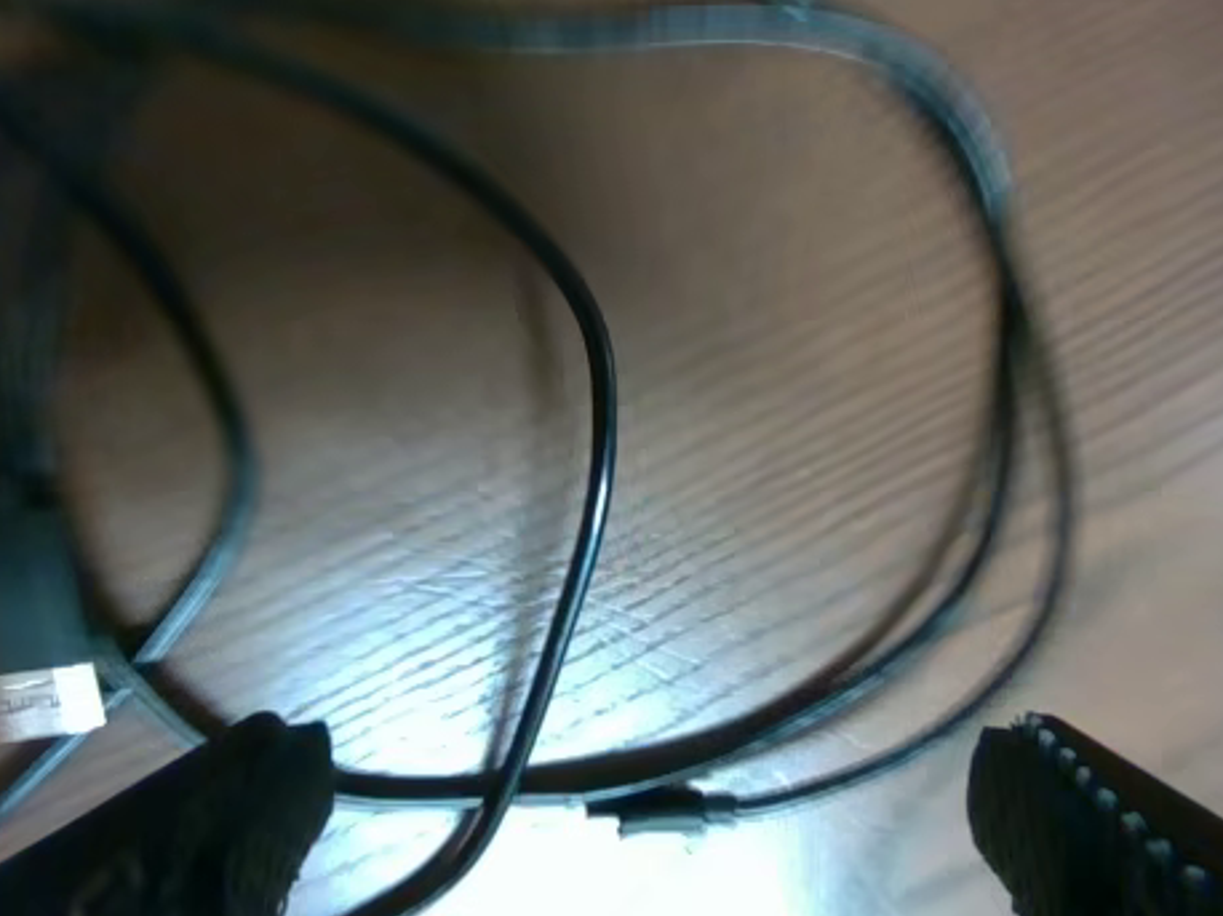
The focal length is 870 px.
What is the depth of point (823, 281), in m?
0.184
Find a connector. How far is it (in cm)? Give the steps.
Location: (41, 684)
Edges: (4, 503), (50, 737)
Span in pixels = sqrt((50 - 4)^2 + (737 - 503)^2) = 238 px
Real span: about 3.9 cm
Distance = focal length * real span / span in pixels = 870 * 3.9 / 238 = 14.3 cm
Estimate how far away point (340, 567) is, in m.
0.164
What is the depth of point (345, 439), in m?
0.161
